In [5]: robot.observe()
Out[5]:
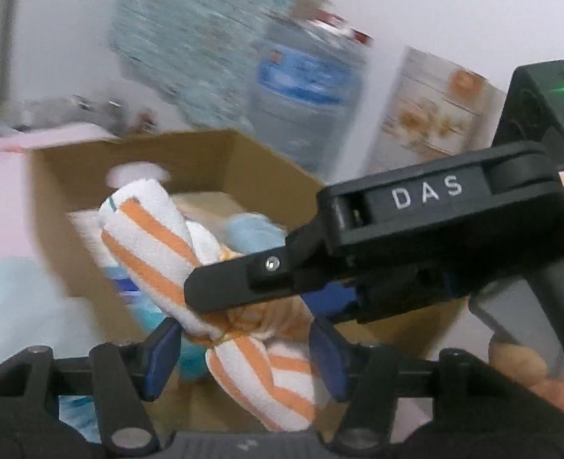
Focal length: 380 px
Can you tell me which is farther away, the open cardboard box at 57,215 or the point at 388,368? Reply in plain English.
The open cardboard box at 57,215.
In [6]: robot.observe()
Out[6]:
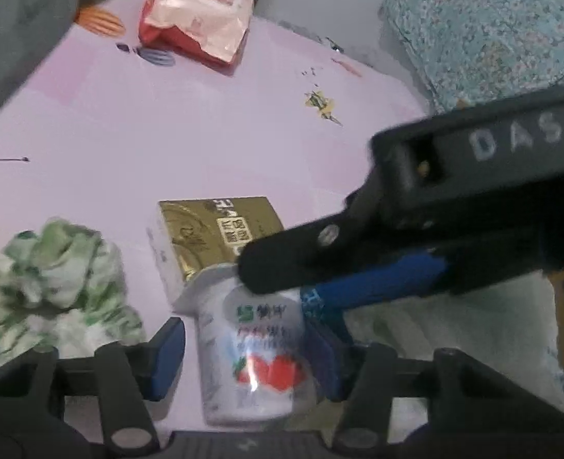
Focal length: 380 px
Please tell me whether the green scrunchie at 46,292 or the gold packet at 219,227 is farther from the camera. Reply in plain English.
The gold packet is farther.
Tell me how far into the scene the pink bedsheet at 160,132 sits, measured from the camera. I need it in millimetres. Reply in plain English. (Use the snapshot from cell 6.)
270mm.
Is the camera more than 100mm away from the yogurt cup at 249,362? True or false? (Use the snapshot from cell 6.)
true
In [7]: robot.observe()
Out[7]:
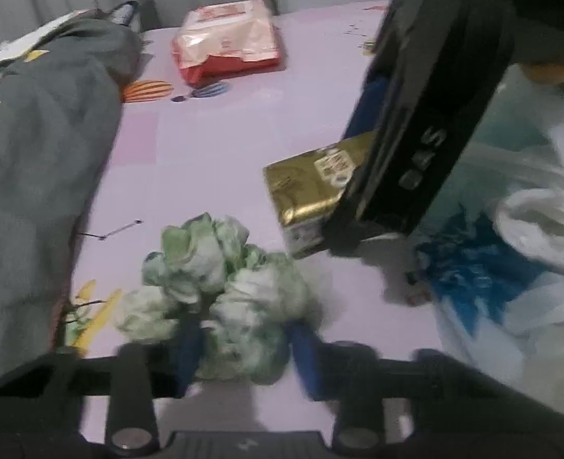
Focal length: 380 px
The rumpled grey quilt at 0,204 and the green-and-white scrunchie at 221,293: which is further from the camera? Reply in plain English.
That's the rumpled grey quilt.
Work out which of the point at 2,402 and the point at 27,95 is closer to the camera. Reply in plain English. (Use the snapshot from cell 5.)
The point at 2,402 is closest.
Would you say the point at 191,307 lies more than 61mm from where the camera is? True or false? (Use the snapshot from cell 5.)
true
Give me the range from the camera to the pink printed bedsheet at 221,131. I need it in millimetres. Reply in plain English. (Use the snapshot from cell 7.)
Its depth is about 304mm.
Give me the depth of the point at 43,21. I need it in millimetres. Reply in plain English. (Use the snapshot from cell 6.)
Somewhere near 232mm.
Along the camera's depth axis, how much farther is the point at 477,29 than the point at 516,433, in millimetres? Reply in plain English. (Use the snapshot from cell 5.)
638mm more distance.
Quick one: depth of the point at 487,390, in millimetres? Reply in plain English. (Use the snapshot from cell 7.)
The point at 487,390 sits about 74mm away.
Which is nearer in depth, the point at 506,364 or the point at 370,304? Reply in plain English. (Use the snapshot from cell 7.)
Going with the point at 506,364.
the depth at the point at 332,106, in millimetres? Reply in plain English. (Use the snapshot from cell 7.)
I'd estimate 314mm.
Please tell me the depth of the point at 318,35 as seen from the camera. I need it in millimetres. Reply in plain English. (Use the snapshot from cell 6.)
About 1977mm from the camera.
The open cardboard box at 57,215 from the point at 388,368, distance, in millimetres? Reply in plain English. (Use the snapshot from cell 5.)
Looks like 286mm.
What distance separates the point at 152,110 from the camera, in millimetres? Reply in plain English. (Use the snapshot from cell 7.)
Roughly 344mm from the viewpoint.
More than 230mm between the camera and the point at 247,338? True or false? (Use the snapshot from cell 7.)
false
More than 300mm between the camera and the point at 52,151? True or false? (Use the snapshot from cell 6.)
false
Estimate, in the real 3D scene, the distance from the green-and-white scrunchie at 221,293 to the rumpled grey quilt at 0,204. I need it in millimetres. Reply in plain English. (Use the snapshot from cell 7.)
About 158mm.
